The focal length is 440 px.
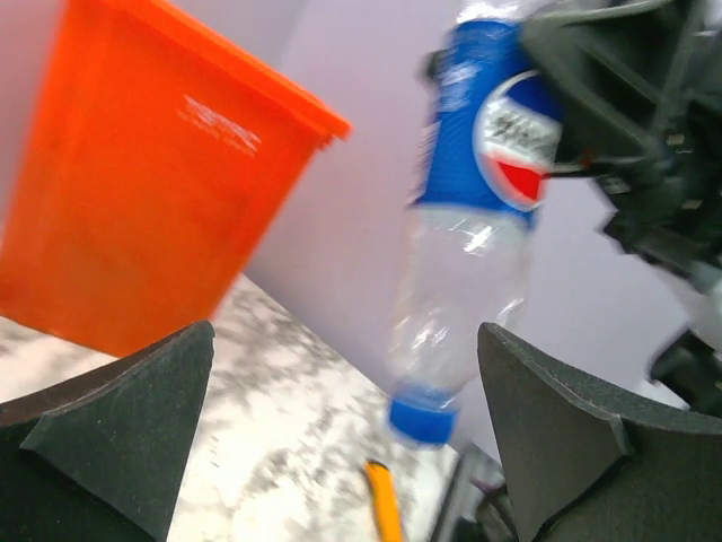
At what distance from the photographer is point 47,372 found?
18.26 inches

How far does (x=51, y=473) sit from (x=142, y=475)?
0.032 meters

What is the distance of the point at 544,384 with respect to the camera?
9.4cm

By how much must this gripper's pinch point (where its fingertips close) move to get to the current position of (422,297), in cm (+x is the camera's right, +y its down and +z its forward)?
(3.0, -1.0, 3.2)

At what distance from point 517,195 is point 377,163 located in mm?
691

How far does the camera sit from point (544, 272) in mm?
722

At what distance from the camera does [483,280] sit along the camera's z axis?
178 millimetres

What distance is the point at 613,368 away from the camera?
699mm

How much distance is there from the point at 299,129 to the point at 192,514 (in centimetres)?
39.1

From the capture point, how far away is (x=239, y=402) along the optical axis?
1.939ft

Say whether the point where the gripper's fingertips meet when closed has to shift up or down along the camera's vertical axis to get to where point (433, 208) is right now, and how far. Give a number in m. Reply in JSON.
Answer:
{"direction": "up", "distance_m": 0.046}

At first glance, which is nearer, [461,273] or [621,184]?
[461,273]

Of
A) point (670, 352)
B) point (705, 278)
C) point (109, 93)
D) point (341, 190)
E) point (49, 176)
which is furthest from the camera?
point (341, 190)

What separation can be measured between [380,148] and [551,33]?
68.7cm

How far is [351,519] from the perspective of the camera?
1.728ft

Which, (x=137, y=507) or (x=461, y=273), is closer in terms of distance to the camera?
(x=137, y=507)

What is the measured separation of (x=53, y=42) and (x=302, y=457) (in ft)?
1.694

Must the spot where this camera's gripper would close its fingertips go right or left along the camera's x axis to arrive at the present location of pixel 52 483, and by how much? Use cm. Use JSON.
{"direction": "left", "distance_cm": 4.5}

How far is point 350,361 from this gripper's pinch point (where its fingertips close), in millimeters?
760

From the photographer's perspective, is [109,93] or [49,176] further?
[49,176]

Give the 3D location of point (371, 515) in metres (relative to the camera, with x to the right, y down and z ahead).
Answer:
(0.009, 0.299, 0.551)

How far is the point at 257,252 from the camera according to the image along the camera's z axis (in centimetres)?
95.4

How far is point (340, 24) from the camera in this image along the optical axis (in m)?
0.843

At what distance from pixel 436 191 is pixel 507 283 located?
0.048 meters

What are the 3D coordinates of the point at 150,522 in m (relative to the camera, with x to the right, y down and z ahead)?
(-0.052, 0.059, 0.105)

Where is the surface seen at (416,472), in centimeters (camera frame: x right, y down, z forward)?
(8.0, 30.1, 67.8)

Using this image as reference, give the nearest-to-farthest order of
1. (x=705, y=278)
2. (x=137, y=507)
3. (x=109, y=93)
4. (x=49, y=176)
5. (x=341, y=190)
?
(x=137, y=507), (x=705, y=278), (x=109, y=93), (x=49, y=176), (x=341, y=190)
